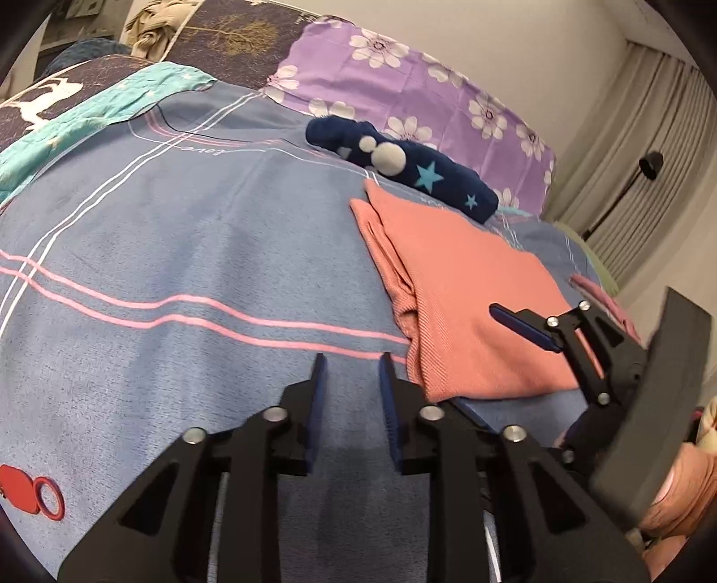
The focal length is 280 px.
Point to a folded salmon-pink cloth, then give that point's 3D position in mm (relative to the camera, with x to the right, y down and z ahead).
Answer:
(465, 306), at (98, 12, 231)

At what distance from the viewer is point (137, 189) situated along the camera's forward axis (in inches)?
7.75

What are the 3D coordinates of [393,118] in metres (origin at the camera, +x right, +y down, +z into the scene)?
(0.152, -0.684, 0.931)

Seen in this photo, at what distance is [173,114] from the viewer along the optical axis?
1.057 feet

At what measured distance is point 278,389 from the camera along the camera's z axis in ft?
0.41

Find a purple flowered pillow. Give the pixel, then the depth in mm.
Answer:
[416,85], 896 mm

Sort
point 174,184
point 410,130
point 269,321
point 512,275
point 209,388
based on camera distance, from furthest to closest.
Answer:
1. point 410,130
2. point 512,275
3. point 174,184
4. point 269,321
5. point 209,388

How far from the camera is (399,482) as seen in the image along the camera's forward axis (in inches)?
4.42

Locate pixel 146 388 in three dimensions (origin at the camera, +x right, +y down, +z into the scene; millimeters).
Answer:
(-99, 46, 98)

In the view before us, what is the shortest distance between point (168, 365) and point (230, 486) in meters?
0.09

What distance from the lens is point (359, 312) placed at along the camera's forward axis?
18.4 centimetres

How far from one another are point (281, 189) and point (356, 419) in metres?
0.23

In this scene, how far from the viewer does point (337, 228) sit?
24.6 cm

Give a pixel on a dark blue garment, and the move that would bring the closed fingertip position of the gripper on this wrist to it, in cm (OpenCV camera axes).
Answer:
[402,166], offset (8.6, -25.9, 32.2)

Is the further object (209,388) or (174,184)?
(174,184)

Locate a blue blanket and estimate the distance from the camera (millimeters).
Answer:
[187,250], 163 millimeters

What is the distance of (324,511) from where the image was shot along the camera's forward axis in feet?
0.30

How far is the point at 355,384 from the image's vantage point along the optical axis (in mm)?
145

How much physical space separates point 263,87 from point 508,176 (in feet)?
3.83

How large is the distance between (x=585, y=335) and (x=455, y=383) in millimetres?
98

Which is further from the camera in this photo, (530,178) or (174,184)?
(530,178)
